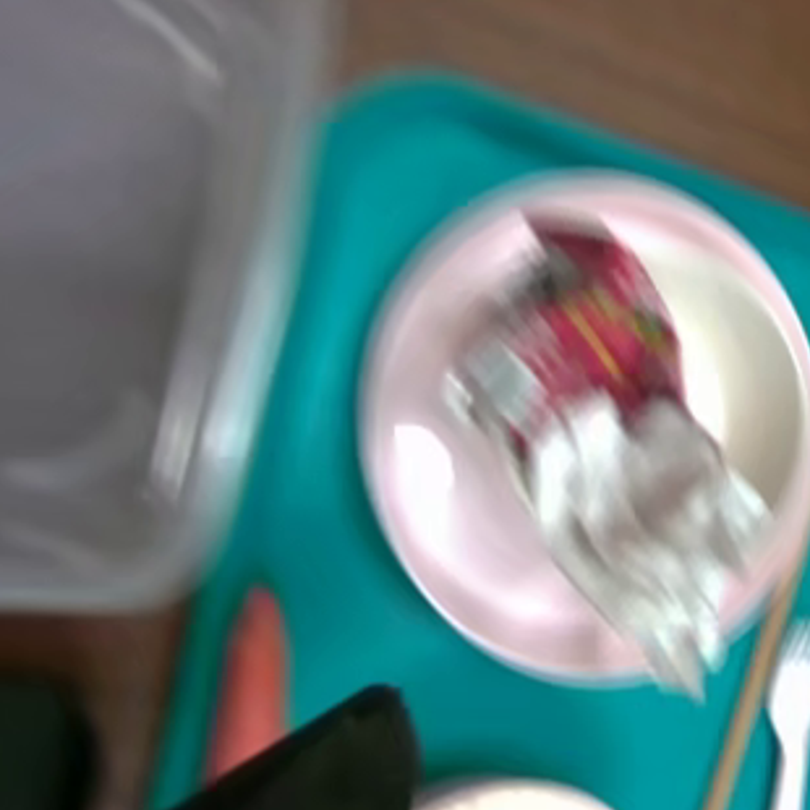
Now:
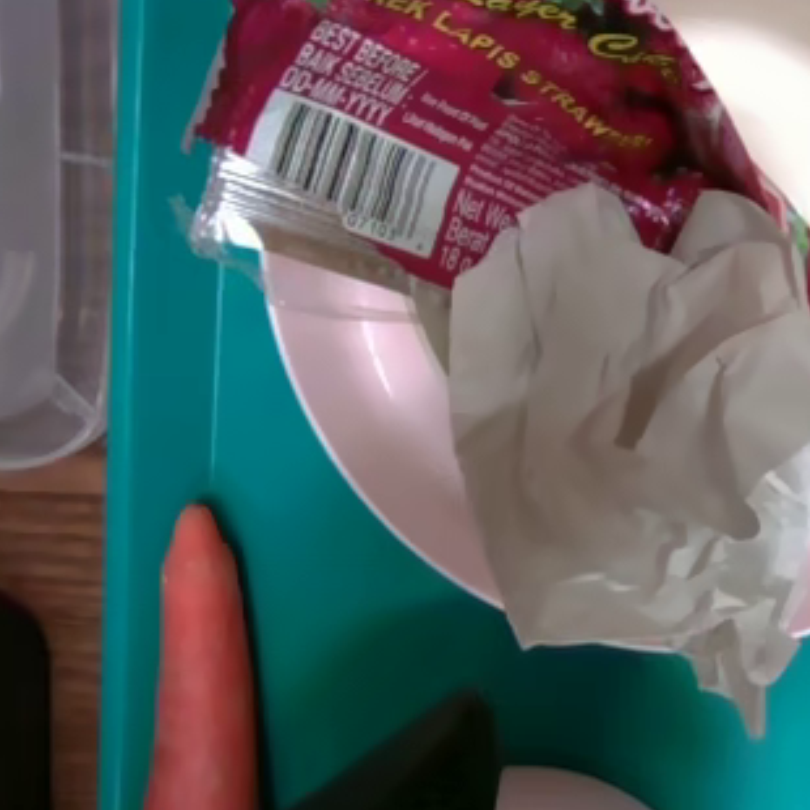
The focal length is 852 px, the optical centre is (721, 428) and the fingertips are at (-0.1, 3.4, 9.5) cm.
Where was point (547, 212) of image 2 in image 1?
[583, 408]
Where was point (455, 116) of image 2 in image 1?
[553, 357]
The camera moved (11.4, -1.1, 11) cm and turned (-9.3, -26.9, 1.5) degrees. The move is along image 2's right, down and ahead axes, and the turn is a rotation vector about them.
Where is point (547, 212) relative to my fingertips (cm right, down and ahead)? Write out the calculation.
In image 1: (583, 408)
Lens distortion: small
Corrected for the turn = (583, 408) rotated by (9.3, 26.9, -1.5) degrees = (993, 260)
Shift in x = 993 - 547 = 446 px
Pixels from centre = 993 - 721 = 272 px
Depth = (focal length · move right - pixels from centre · move ahead) / shift = (852 · 11.4 - 272 · 11) / 446 = (9712.8 - 2992) / 446 = 6720.8 / 446 = 15.1 cm
Right of the camera = (x - centre x) · depth / focal length = (547 - 721) · 15.1 / 852 = -3.1 cm
Down from the camera = (y - centre y) · depth / focal length = (212 - 428) · 15.1 / 852 = -3.8 cm
From the fingertips = (right, down, depth) - fingertips = (-3.1, -3.8, 15.1) - (-0.1, 3.4, 9.5) = (-3.0, -7.2, 5.6) cm
If I closed now, would that point be between the fingertips? no
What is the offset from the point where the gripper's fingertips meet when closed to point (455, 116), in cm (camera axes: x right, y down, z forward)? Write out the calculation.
In image 1: (553, 357)
Lens distortion: small
Corrected for the turn = (553, 357) rotated by (9.3, 26.9, -1.5) degrees = (959, 208)
Shift in x = 959 - 455 = 504 px
Pixels from centre = 959 - 721 = 238 px
Depth = (focal length · move right - pixels from centre · move ahead) / shift = (852 · 11.4 - 238 · 11) / 504 = (9712.8 - 2618) / 504 = 7094.8 / 504 = 14.1 cm
Right of the camera = (x - centre x) · depth / focal length = (455 - 721) · 14.1 / 852 = -4.4 cm
Down from the camera = (y - centre y) · depth / focal length = (116 - 428) · 14.1 / 852 = -5.2 cm
From the fingertips = (right, down, depth) - fingertips = (-4.4, -5.2, 14.1) - (-0.1, 3.4, 9.5) = (-4.3, -8.6, 4.6) cm
If I closed now, would that point be between the fingertips? no
